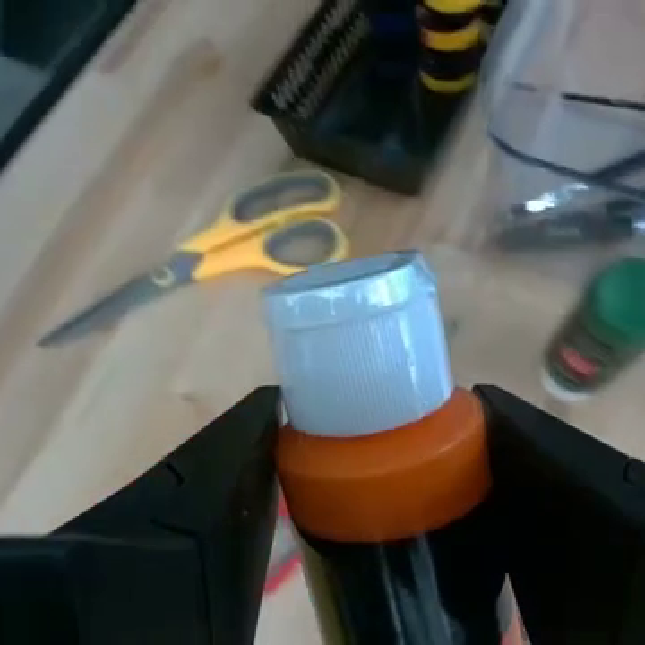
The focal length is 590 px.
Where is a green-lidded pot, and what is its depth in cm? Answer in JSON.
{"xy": [629, 312], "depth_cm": 20.6}
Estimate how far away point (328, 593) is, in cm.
8.5
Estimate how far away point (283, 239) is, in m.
0.345
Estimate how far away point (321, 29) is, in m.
0.352
